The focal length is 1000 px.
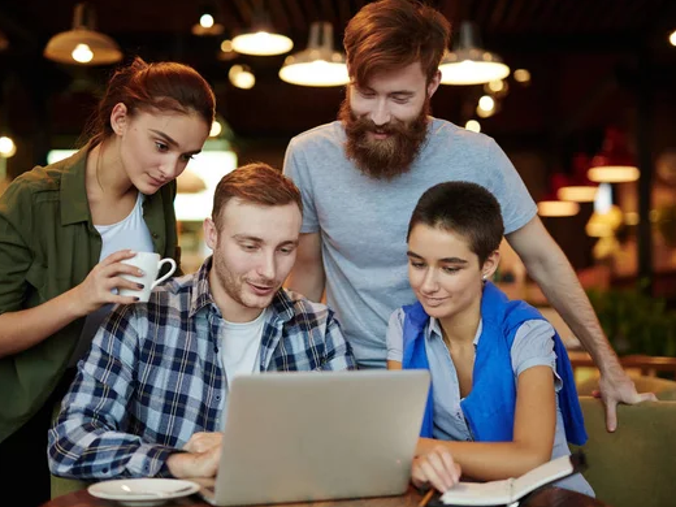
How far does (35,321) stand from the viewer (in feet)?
7.36

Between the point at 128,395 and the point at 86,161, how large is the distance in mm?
716

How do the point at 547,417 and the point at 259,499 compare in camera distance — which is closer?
the point at 259,499

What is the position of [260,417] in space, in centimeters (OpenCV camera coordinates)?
(-12, 26, 160)

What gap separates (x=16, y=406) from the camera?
2.47m

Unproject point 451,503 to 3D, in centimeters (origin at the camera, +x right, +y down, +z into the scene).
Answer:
(20, 43, 173)

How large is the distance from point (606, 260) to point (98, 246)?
10946mm

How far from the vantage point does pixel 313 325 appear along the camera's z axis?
2.35 m

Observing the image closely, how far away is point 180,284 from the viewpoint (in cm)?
229

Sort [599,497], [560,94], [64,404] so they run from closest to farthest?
1. [64,404]
2. [599,497]
3. [560,94]

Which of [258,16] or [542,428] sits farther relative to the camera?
[258,16]

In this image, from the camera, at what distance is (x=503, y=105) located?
14.3m

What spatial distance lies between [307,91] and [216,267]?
36.4ft

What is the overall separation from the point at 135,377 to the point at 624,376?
1.16 metres

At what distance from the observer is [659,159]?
1215 cm

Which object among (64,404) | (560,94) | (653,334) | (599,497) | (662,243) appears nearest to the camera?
(64,404)

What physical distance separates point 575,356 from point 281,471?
377cm

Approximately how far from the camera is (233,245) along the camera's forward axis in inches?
86.2

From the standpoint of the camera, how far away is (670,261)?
1090cm

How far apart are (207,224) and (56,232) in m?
0.40

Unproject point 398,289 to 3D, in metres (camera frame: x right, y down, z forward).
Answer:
(0.16, 0.09, 2.59)

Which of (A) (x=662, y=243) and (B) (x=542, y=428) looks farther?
(A) (x=662, y=243)

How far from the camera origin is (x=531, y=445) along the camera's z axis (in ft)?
6.72
